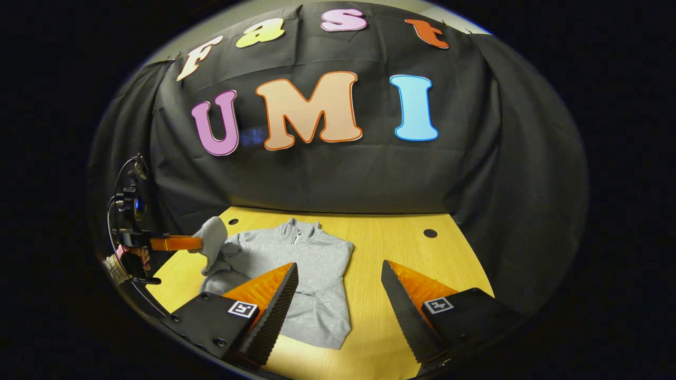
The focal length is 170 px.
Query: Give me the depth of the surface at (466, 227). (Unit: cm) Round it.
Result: 67
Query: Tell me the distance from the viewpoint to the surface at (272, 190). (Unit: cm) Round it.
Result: 69
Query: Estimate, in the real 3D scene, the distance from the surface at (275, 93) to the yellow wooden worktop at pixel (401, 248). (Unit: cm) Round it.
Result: 75
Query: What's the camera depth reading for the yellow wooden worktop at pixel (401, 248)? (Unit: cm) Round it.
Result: 49
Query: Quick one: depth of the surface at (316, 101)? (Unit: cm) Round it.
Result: 51
